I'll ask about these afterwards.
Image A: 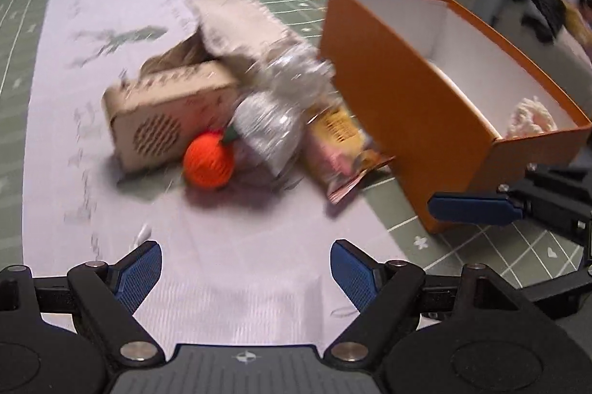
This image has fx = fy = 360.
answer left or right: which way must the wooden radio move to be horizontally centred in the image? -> right
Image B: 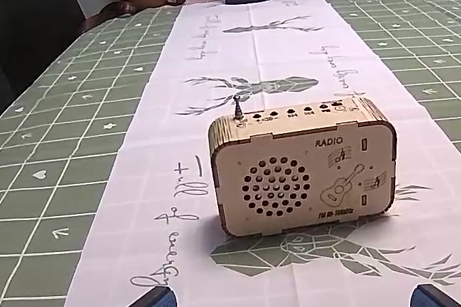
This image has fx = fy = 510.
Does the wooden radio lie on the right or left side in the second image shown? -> right
